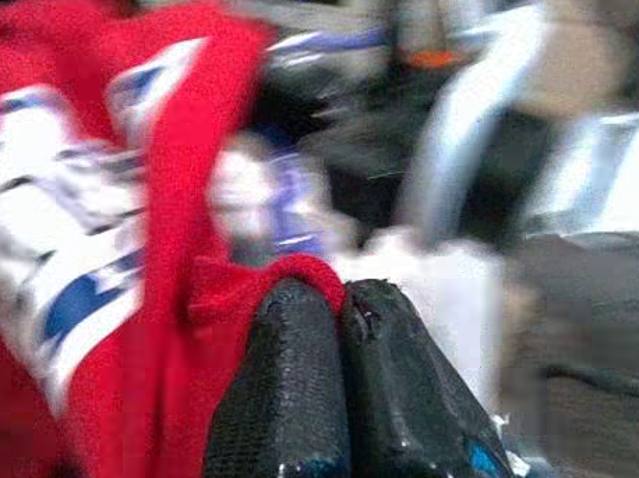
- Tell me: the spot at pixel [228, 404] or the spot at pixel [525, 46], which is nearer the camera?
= spot at pixel [228, 404]
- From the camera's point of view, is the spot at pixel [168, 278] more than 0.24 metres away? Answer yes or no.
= no
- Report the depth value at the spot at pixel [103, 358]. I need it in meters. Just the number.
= 0.126
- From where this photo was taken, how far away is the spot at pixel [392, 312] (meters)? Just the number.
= 0.079
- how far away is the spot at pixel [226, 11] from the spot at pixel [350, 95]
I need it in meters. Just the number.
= 0.054
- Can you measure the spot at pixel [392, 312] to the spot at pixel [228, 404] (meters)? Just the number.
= 0.027
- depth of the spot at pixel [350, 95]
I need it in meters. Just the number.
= 0.212
